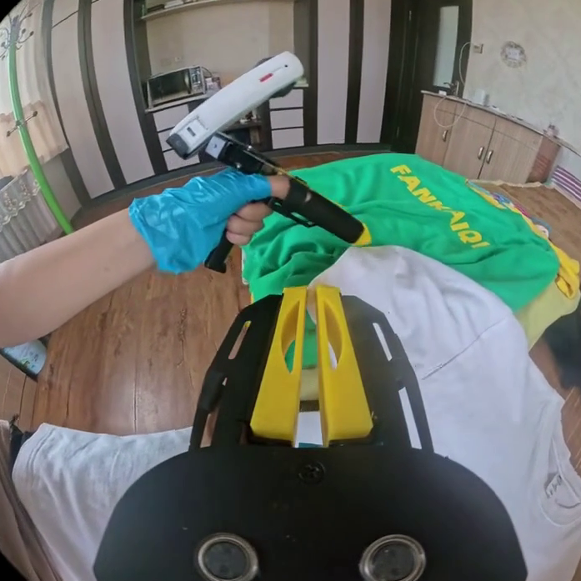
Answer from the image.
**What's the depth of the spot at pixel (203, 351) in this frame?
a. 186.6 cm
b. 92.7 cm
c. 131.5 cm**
c. 131.5 cm

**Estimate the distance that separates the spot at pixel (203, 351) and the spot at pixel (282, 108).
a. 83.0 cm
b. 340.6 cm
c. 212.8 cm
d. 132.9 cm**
b. 340.6 cm

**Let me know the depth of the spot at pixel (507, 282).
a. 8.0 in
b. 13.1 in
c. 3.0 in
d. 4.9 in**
b. 13.1 in

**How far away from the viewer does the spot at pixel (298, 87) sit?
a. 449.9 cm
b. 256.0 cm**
b. 256.0 cm

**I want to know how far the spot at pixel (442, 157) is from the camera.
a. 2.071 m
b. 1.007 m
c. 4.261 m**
a. 2.071 m

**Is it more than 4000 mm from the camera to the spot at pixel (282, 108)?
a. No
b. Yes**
a. No

